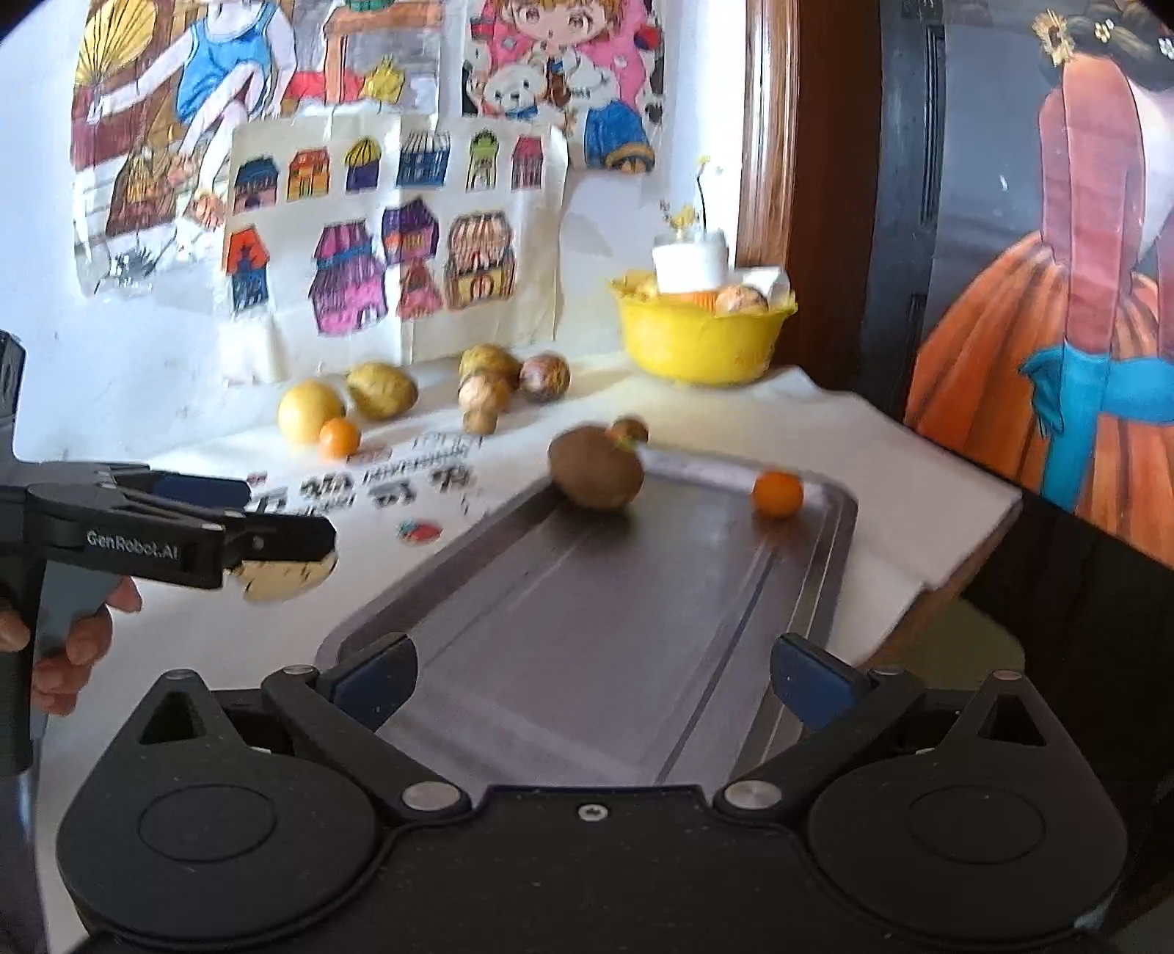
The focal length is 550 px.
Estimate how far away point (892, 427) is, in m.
0.509
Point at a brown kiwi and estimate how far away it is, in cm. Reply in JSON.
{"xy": [596, 468], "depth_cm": 33.7}
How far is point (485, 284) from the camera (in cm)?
53.8
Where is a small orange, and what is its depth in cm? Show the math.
Pixel: (778, 494)
Edge pixels: (750, 496), (804, 496)
Size in the image = 804 − 750 = 54 px
True size ≈ 3.6 cm
Distance = focal length × true size ÷ size in the image = 550 × 3.6 ÷ 54 = 36.7 cm
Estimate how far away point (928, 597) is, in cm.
29.2
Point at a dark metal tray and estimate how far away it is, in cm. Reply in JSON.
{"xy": [588, 632], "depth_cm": 26.4}
